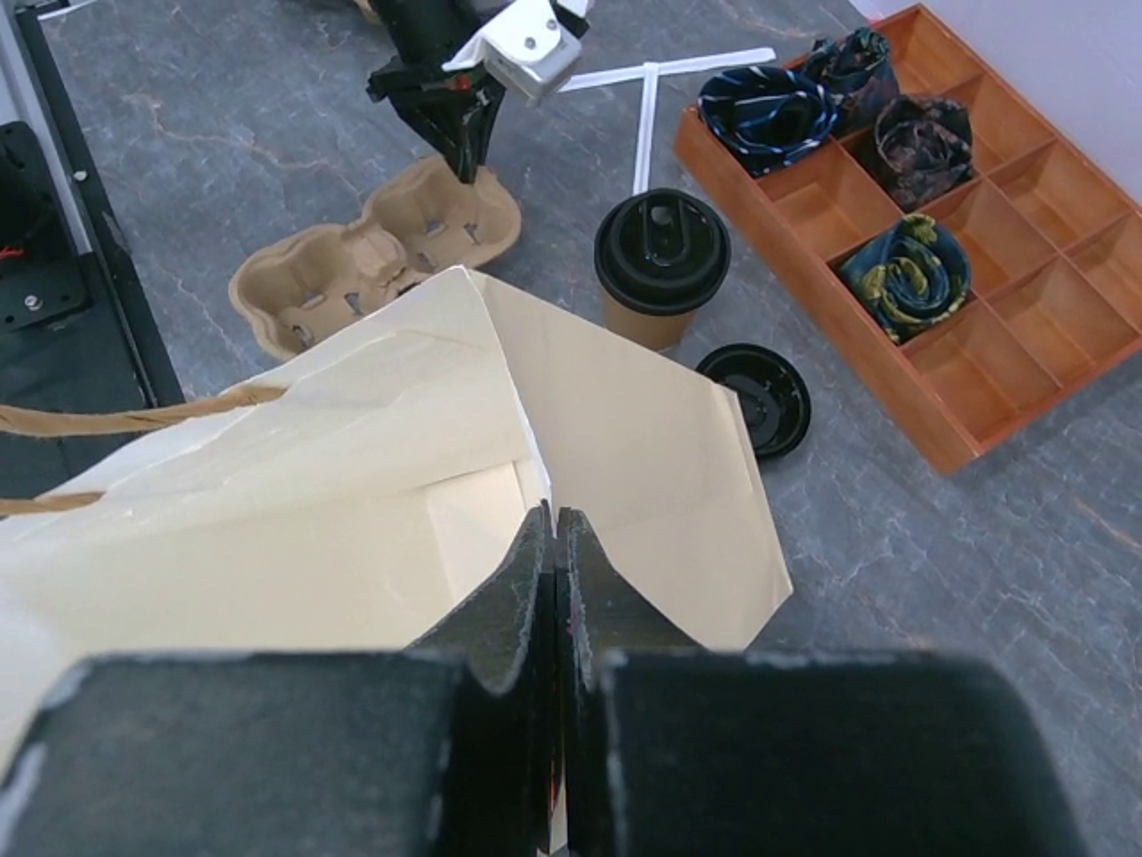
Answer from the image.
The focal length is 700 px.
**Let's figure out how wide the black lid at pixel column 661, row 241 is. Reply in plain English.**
roughly 85 mm

